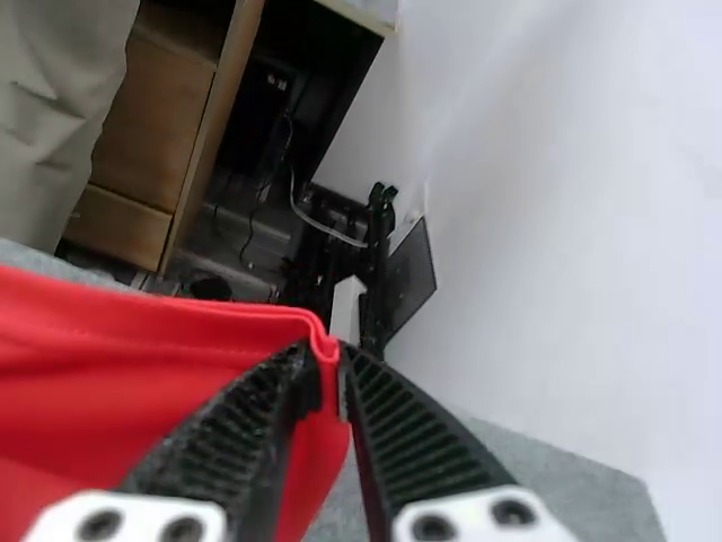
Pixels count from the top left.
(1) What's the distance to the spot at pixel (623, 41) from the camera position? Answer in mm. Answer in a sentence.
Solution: From the viewpoint of this photo, the spot at pixel (623, 41) is 772 mm away.
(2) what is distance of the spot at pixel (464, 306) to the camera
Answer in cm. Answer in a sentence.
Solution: From the lens, the spot at pixel (464, 306) is about 95.6 cm away.
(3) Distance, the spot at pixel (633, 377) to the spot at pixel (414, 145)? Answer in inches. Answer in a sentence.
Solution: The actual distance between the spot at pixel (633, 377) and the spot at pixel (414, 145) is close to 36.2 in.
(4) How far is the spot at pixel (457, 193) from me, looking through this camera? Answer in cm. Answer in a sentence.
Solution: From where the picture was taken, the spot at pixel (457, 193) is about 114.2 cm away.
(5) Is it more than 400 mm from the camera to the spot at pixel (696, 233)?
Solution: Yep.
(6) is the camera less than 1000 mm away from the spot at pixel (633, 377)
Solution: Yep.
